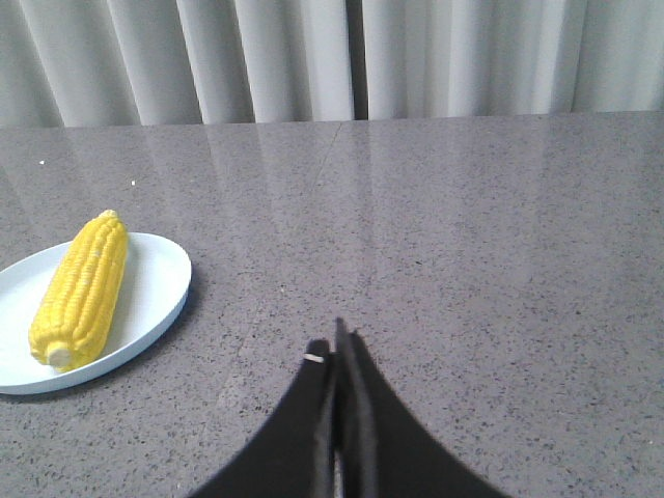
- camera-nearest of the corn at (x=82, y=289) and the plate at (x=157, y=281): The corn
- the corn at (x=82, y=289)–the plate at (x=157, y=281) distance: 74 mm
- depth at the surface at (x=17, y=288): 446 mm
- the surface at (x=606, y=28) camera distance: 647 mm
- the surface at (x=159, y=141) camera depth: 753 mm
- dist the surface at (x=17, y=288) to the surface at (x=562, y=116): 663 mm
